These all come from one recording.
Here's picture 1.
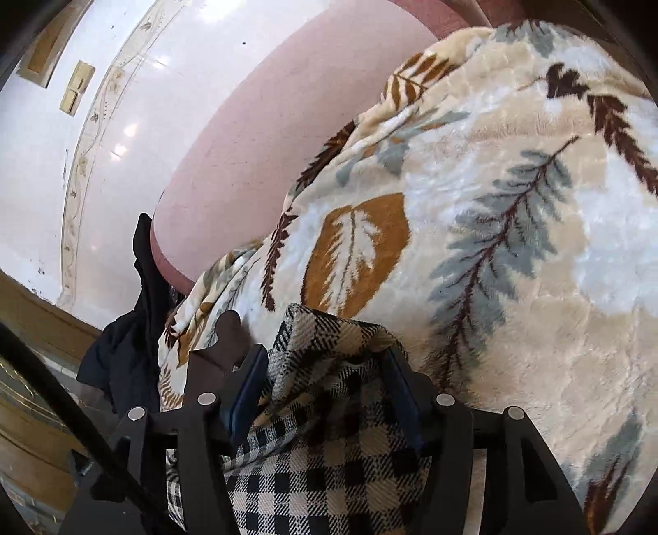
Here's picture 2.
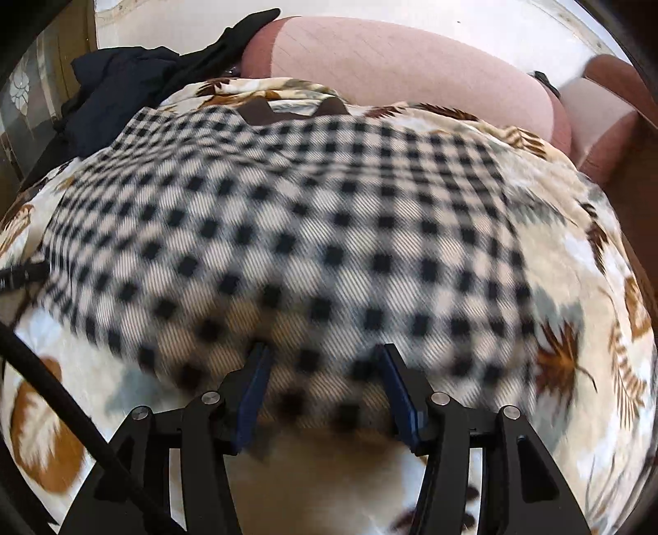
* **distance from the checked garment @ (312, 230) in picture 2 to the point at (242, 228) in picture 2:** 40 mm
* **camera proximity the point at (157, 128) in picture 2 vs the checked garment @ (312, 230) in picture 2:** the checked garment @ (312, 230) in picture 2
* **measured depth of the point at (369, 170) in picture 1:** 248 mm
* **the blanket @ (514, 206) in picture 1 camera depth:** 127 mm
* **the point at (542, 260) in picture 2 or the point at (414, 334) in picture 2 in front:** the point at (414, 334) in picture 2
